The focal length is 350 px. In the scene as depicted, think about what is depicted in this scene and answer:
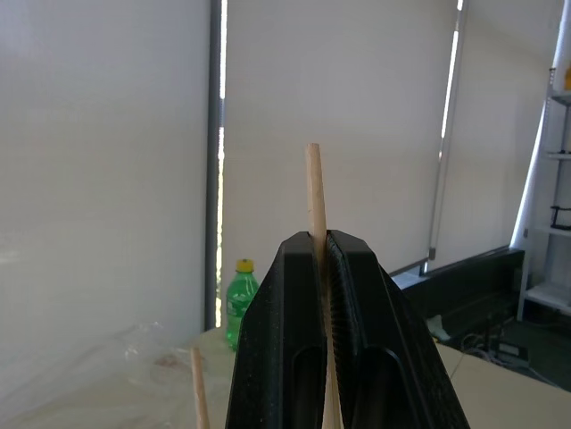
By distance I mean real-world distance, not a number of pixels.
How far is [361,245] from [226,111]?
842 millimetres

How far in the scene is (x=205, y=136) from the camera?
2.753 ft

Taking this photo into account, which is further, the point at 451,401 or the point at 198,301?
the point at 198,301

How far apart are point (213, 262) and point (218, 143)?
1.001 ft

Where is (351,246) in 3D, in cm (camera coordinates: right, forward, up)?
(1.5, 8.2, -0.7)

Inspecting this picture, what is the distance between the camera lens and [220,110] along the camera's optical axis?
2.804 ft

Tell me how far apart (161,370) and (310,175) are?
473 mm

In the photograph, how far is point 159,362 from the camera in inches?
19.39

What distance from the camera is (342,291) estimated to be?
0.238 ft

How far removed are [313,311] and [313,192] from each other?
1.77 inches

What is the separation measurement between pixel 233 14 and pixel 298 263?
0.91 m

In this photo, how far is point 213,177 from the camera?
0.88 metres

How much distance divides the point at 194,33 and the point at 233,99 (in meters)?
0.17

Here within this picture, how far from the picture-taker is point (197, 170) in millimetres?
838

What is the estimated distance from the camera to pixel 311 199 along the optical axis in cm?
10.1

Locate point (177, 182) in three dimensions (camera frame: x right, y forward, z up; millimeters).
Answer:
(-249, 806, 71)

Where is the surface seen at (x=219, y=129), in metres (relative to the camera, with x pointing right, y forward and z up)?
(-0.164, 0.857, 0.206)

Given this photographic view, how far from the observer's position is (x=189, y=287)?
872mm

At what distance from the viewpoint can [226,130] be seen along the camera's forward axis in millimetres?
875
